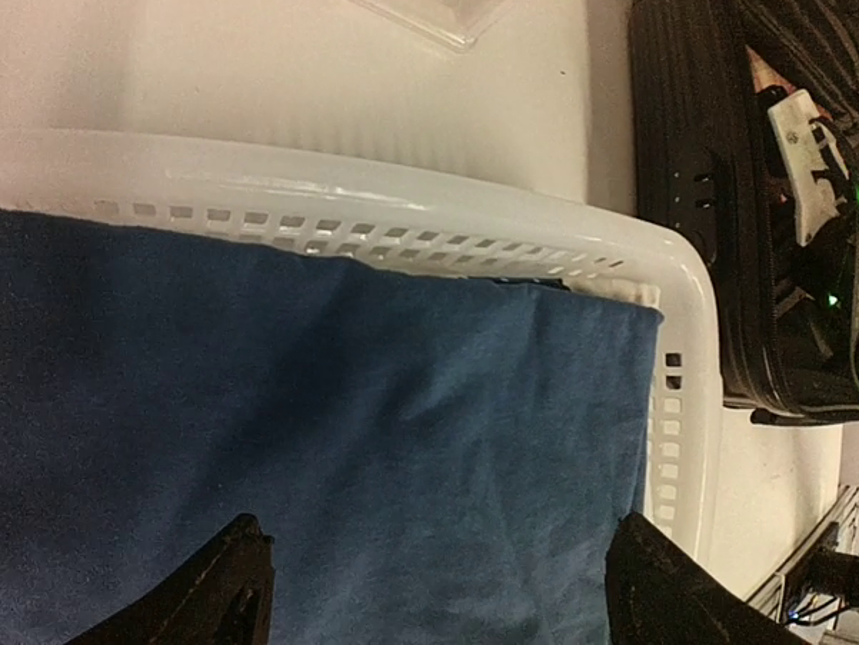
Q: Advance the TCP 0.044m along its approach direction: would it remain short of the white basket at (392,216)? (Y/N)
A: Y.
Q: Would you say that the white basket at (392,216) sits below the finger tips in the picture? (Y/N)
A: N.
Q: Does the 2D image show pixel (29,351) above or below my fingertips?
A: Above.
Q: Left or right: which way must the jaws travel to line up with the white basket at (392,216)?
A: Left.
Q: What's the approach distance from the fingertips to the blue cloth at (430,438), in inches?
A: 2.1in.
